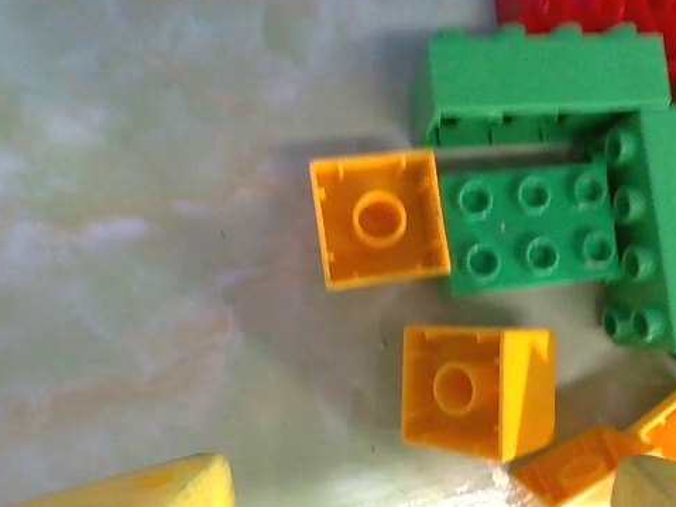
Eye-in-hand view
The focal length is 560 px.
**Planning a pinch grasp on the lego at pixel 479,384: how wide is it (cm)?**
Approx. 4.1 centimeters

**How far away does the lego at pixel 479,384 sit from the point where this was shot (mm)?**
Approx. 139 millimeters

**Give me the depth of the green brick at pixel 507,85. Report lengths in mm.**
Approx. 137 millimeters

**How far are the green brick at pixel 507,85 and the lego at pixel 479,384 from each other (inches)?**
Approx. 2.9 inches

